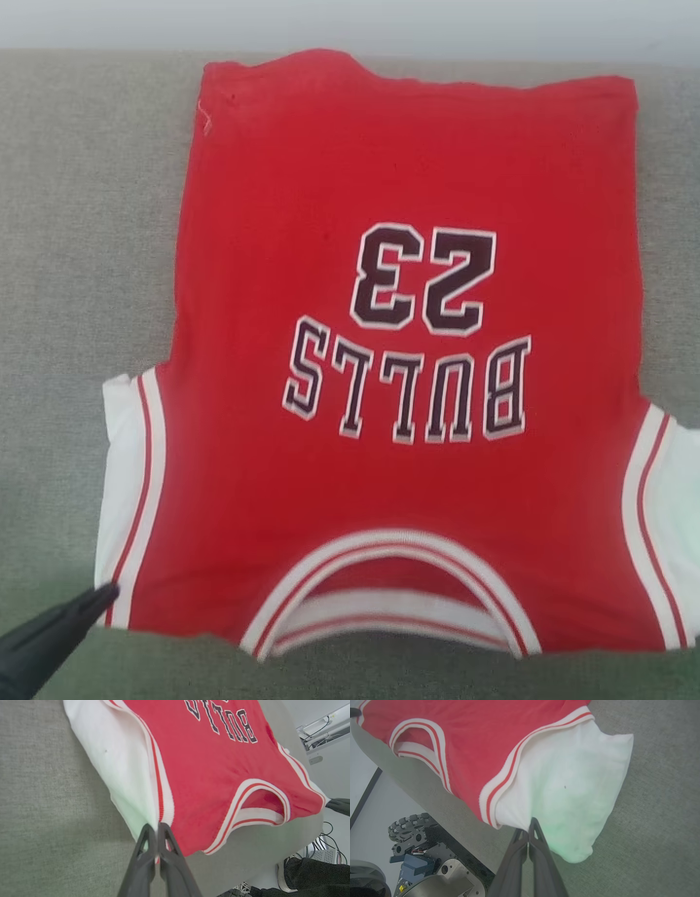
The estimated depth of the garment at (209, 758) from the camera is 8.7 in.
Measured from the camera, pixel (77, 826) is 5.3 in away.
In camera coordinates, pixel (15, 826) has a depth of 4.4 in.
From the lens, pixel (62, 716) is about 5.8 in away.
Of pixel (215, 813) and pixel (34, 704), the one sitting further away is pixel (215, 813).
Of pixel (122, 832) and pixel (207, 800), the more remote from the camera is pixel (207, 800).
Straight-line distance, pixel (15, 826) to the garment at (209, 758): 7.8 in.
